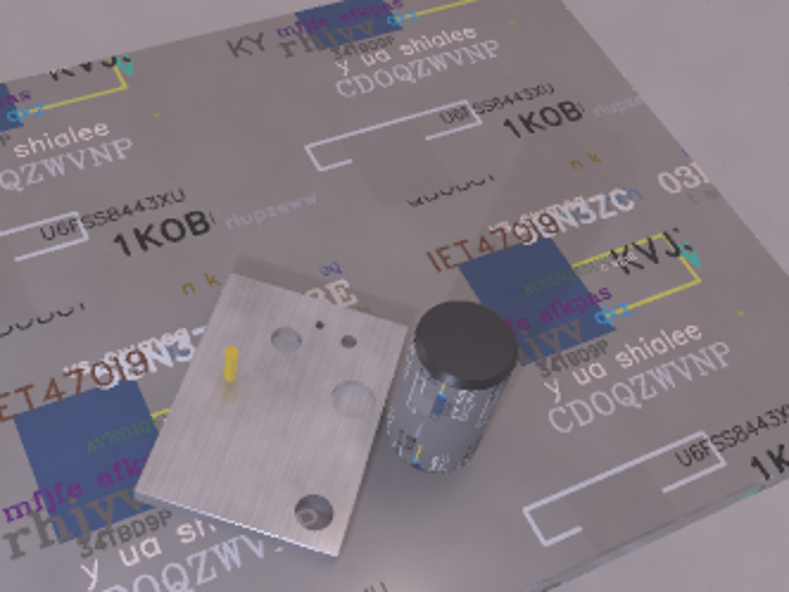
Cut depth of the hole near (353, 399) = 0.8 cm
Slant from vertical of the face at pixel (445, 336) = 90°
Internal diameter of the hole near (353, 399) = 3.1 cm
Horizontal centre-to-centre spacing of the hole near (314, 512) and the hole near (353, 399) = 9.0 cm
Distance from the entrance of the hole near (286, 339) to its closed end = 1.0 cm
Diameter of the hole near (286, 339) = 2.2 cm
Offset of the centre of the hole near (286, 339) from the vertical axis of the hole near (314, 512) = 13.4 cm
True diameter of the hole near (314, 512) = 2.6 cm
